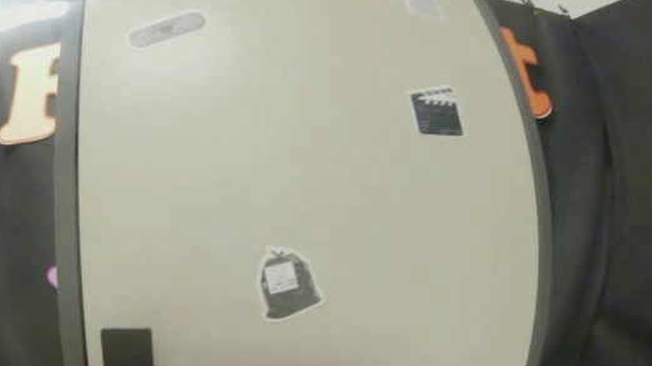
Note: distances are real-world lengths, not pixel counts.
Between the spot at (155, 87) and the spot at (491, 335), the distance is 0.32 m.
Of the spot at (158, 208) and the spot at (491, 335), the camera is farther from the spot at (491, 335).
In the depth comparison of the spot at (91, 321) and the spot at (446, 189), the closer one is the spot at (91, 321).
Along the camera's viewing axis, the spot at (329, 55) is 0.29 m out.
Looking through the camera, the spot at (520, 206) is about 0.31 m away.
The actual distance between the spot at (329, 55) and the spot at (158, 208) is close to 0.17 m.
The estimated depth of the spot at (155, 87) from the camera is 0.25 m.
